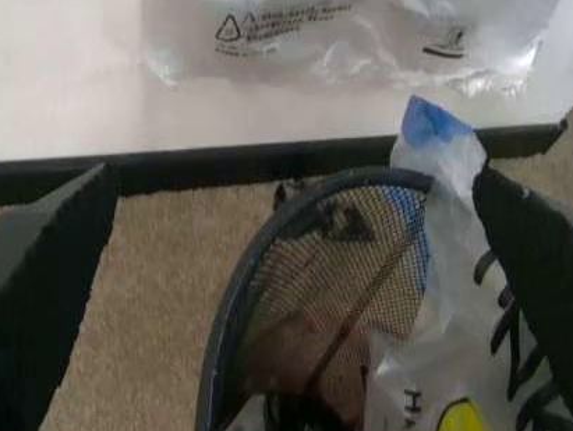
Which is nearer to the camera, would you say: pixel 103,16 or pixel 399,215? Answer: Pixel 399,215
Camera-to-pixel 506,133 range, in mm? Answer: ~677 millimetres
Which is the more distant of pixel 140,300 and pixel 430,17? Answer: Pixel 140,300
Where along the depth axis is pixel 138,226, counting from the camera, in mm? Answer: ~491 millimetres
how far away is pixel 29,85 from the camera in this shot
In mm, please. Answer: ~368 millimetres
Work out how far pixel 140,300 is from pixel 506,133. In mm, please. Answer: ~542 millimetres
